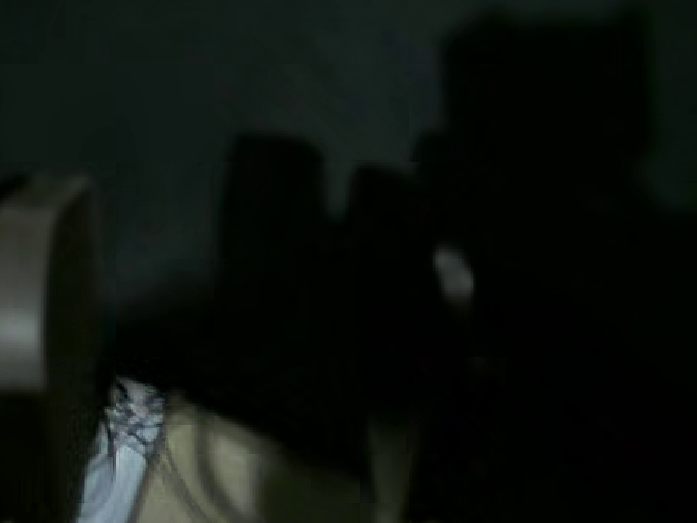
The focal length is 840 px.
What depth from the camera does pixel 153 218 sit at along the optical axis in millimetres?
209

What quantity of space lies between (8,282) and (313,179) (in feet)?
0.440

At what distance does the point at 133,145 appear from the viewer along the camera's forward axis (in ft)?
0.679

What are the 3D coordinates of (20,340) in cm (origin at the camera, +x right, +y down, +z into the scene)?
(-3.1, 0.8, 7.6)

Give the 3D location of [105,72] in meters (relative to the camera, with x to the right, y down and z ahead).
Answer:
(-0.062, -0.048, 0.205)

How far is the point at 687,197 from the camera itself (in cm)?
19.3

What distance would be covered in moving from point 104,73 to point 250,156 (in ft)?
0.142

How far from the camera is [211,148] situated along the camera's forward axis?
20.7 cm

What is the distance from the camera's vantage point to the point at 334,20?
0.670 ft

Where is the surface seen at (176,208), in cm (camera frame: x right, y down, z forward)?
(-4.4, -1.4, 20.9)

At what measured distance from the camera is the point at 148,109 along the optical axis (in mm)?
206

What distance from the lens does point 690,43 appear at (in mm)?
205

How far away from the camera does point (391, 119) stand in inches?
7.95

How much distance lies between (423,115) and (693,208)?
61mm

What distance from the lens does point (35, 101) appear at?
206 millimetres
